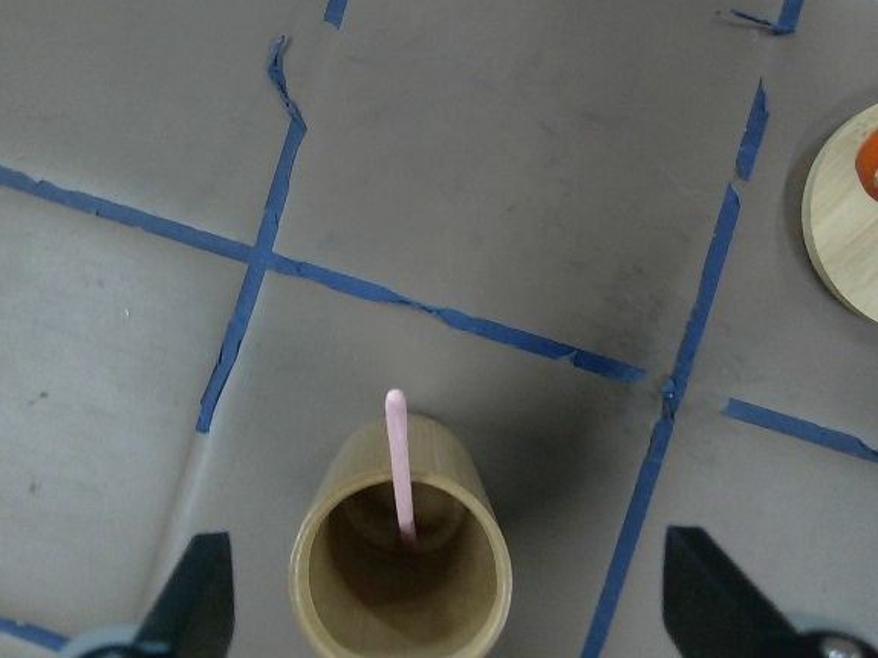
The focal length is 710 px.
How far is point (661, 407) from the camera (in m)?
0.382
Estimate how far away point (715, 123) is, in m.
0.381
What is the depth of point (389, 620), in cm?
30.3
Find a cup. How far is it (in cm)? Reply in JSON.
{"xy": [369, 596], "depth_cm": 32.1}
